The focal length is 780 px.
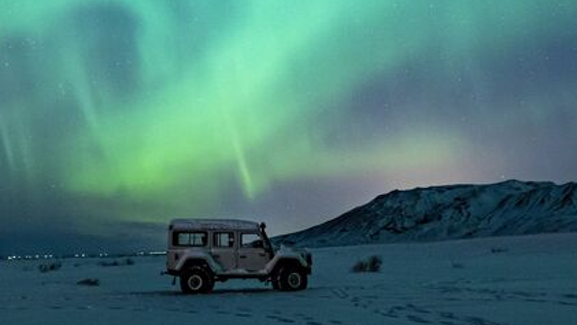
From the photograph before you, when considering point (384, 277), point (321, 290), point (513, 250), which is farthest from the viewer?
point (513, 250)

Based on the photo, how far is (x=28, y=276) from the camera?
31.6 meters

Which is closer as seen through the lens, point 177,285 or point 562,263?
point 177,285

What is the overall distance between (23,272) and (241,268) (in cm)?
1996

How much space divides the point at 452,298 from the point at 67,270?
26.7 metres

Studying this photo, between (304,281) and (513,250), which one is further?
(513,250)

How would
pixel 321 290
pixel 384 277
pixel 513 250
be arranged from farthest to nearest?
pixel 513 250 > pixel 384 277 > pixel 321 290

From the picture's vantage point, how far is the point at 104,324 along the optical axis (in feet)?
40.5

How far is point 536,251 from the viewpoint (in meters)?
44.1

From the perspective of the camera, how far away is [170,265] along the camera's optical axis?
20.5 metres

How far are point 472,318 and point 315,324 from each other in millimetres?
2305

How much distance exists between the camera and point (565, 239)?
184 feet

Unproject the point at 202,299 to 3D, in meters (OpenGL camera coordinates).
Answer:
(-1.99, -3.08, -18.16)

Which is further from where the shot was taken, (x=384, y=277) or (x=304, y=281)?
(x=384, y=277)

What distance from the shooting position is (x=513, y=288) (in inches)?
718

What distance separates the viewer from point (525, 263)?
30.3 metres

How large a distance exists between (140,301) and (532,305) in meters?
8.21

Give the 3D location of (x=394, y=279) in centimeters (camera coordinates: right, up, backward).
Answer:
(310, -342, -2410)

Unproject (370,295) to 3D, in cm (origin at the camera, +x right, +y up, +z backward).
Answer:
(175, -284, -1757)

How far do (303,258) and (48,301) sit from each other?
6.83m

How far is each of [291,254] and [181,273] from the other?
2889mm

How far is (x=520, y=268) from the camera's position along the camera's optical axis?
27.7 meters

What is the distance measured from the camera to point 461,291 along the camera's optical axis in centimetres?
1770
